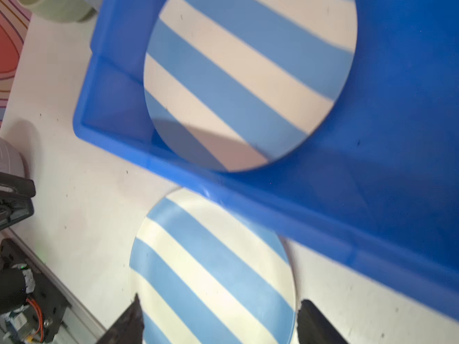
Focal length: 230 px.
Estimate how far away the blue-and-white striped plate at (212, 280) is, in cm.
26.3
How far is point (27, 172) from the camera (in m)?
0.428
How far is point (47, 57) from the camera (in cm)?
42.8
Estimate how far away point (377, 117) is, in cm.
19.9
